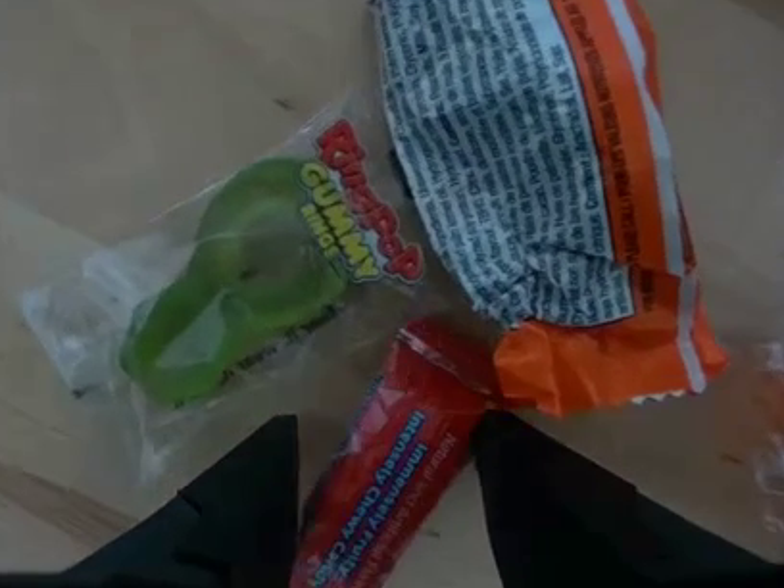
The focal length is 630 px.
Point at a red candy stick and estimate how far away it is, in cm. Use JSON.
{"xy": [377, 483], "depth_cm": 10.3}
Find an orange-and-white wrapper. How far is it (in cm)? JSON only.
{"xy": [544, 191], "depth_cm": 9.0}
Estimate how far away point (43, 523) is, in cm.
11.9
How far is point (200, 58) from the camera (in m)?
0.102
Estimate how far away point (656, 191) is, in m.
0.084
